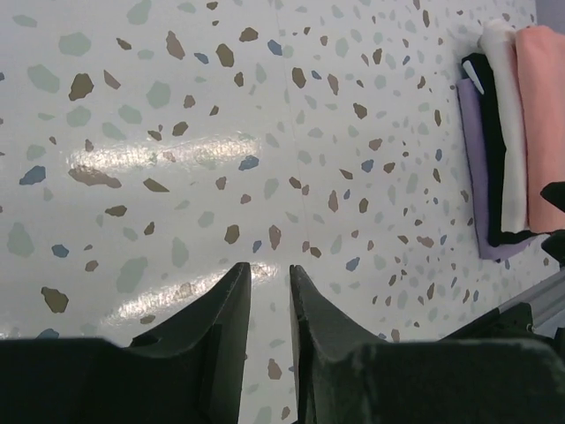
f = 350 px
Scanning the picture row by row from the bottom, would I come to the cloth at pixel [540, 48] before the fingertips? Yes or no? no
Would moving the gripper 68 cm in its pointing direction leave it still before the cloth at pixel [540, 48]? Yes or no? no
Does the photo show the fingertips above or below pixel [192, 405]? above
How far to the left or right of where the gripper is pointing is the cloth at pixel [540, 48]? right by 28.7 cm
